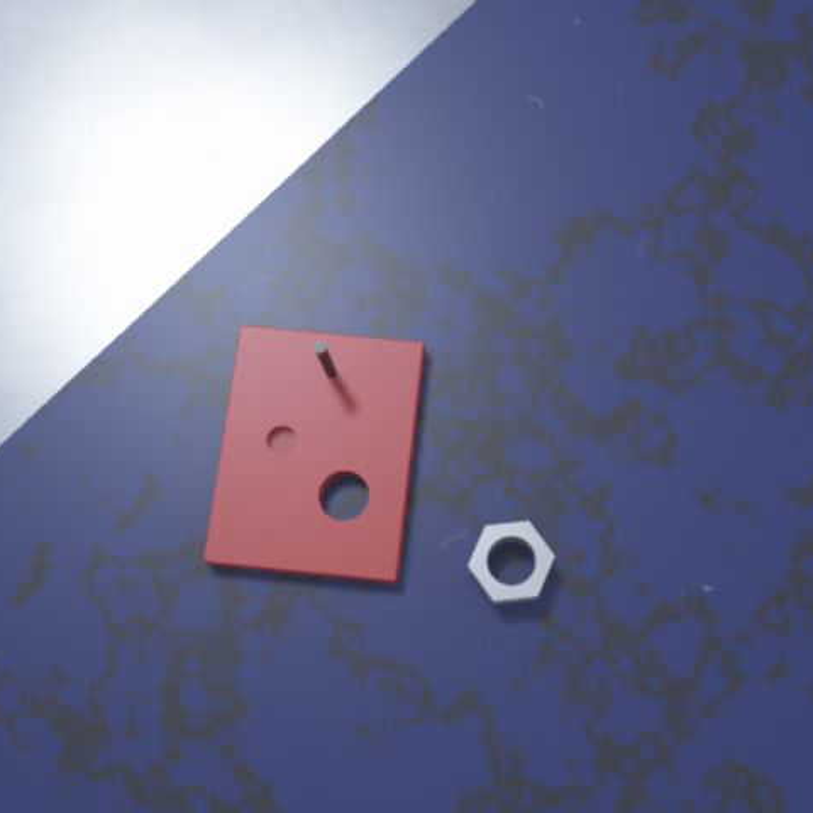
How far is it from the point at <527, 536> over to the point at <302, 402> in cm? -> 9.3
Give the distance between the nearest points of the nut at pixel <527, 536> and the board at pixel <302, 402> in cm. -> 2.4
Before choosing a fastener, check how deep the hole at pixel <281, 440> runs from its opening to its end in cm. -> 0.4
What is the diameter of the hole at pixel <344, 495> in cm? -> 1.8
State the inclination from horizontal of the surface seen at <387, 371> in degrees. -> 0
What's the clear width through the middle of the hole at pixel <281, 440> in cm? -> 1.1
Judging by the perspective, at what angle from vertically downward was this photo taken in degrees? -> 15
